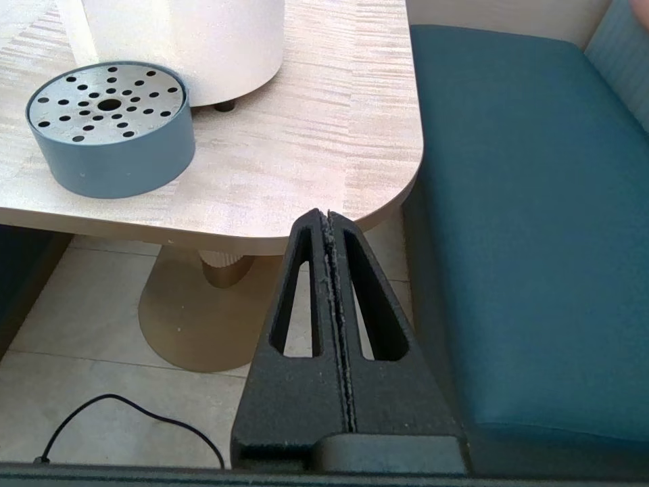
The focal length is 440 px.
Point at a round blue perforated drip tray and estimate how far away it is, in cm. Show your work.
Pixel: (109, 113)
Edges: (40, 146), (190, 113)
Apparent span = sqrt((190 - 40)^2 + (146 - 113)^2) = 154 px
Actual span ≈ 11.0 cm
Depth = focal length * actual span / apparent span = 440 * 11.0 / 154 = 31.4 cm
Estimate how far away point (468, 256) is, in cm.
70.9
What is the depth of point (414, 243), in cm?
93.7
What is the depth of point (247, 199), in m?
0.338
